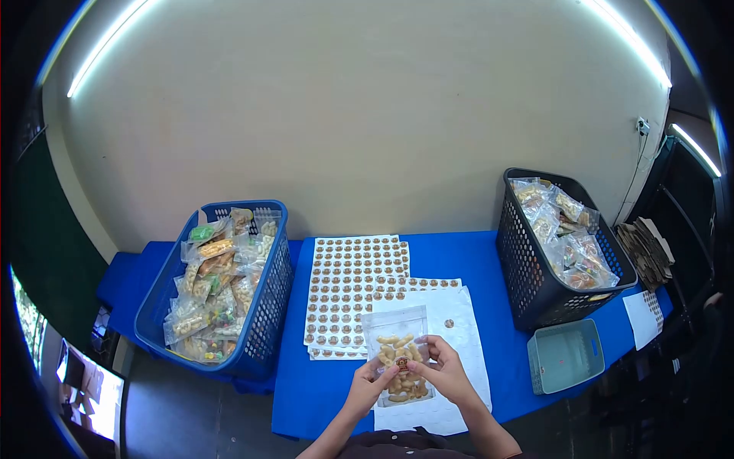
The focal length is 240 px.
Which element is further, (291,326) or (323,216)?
(323,216)

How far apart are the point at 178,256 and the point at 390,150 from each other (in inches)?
33.57

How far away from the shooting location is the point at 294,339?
2.184ft

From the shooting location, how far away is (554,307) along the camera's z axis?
492 mm

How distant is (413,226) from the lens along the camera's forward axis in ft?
3.183

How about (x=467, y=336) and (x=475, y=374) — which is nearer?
(x=475, y=374)

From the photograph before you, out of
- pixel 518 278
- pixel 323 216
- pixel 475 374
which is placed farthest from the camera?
pixel 323 216

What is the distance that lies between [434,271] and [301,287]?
0.501 metres

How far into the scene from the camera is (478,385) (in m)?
0.535

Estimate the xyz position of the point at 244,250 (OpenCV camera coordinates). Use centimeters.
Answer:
(-41.0, 5.5, 68.1)

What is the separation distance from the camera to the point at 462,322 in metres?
0.714

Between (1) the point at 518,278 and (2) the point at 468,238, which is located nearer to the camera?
(1) the point at 518,278

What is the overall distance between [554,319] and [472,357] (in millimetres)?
301

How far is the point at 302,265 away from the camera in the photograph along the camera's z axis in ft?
2.895

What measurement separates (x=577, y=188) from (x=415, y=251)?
0.790 m

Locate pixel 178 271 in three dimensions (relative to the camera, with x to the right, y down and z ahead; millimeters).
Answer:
(-677, 136, 610)

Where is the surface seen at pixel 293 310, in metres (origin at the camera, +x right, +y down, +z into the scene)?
(-0.268, 0.267, 0.747)

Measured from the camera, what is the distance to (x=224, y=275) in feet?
2.064

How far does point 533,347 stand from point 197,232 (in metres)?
1.207

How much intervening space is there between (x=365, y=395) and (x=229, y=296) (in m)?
0.526

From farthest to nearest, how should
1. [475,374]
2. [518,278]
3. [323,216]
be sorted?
[323,216], [518,278], [475,374]

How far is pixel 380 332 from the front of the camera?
342mm

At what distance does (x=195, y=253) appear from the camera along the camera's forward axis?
2.108 feet
